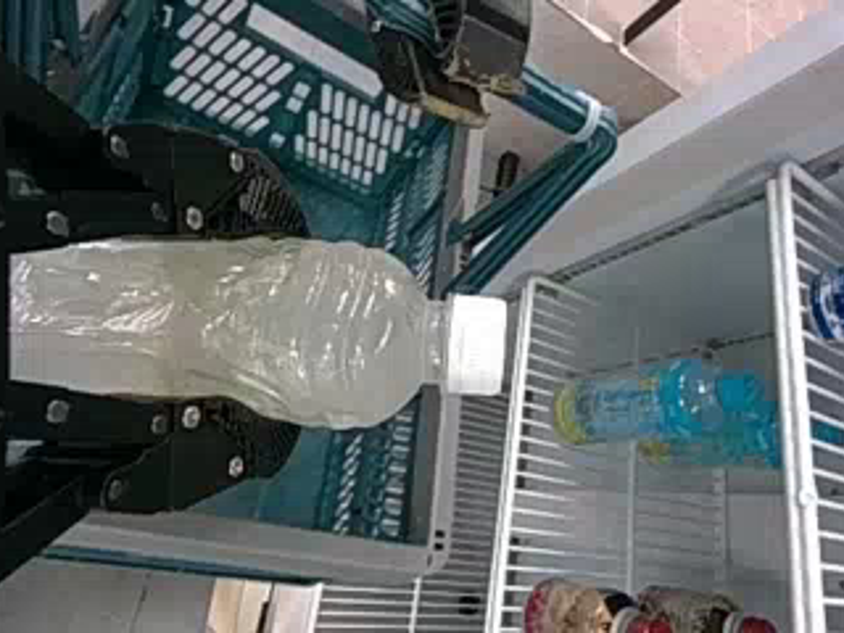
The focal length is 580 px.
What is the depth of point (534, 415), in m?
0.646
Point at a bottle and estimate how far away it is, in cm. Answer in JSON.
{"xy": [296, 325], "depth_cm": 14.6}
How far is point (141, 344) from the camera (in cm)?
14.2
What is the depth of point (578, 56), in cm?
127.4
